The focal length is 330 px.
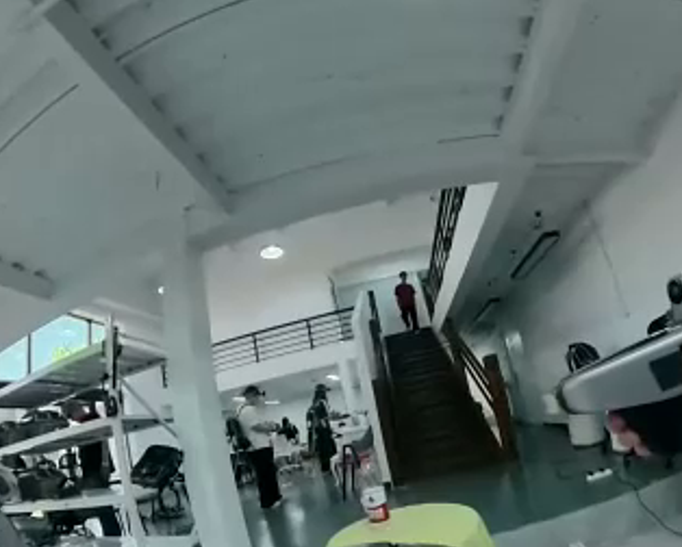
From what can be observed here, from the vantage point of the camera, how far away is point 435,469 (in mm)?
3240

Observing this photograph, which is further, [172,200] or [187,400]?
[172,200]

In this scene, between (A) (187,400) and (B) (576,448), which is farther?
(B) (576,448)

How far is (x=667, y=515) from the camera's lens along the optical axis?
1.082 m

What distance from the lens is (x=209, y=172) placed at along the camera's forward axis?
2.199m

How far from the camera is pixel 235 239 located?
2.522 metres

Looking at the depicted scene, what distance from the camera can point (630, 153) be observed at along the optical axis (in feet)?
7.219

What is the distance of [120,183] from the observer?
6.784 ft

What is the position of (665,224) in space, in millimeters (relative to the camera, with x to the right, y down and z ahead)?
(2562, -621, 2008)

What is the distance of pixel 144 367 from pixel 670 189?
4255mm

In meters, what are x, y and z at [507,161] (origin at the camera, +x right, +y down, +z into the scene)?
(1.109, -0.838, 2.178)

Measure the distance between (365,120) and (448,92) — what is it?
0.515 metres

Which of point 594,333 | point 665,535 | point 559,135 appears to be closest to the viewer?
point 665,535

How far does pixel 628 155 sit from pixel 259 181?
2.900 meters

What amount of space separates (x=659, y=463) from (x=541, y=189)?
265.4cm

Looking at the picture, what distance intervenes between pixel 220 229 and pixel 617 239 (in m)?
3.489

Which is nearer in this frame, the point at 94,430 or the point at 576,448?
the point at 94,430

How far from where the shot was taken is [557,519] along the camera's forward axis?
127.8 cm

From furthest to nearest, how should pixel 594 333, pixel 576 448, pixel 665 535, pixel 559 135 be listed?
pixel 594 333, pixel 576 448, pixel 559 135, pixel 665 535

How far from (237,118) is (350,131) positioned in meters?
0.671

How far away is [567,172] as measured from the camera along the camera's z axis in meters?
2.664

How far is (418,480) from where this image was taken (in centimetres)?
302.6

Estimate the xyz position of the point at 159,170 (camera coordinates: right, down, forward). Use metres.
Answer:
(-1.142, -0.697, 2.090)
